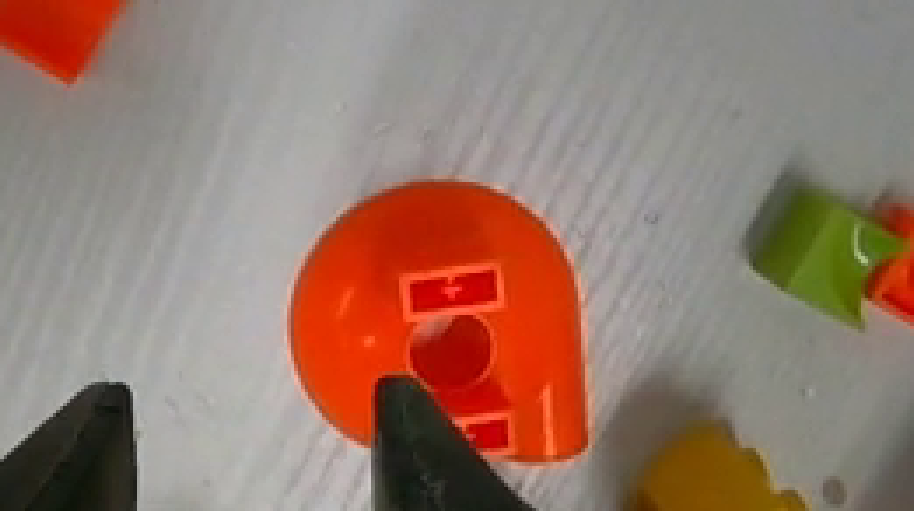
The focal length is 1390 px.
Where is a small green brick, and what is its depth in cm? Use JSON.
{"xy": [828, 250], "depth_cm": 21.7}
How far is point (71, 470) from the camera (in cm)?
11.4
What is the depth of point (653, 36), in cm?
21.6
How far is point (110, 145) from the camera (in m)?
0.212
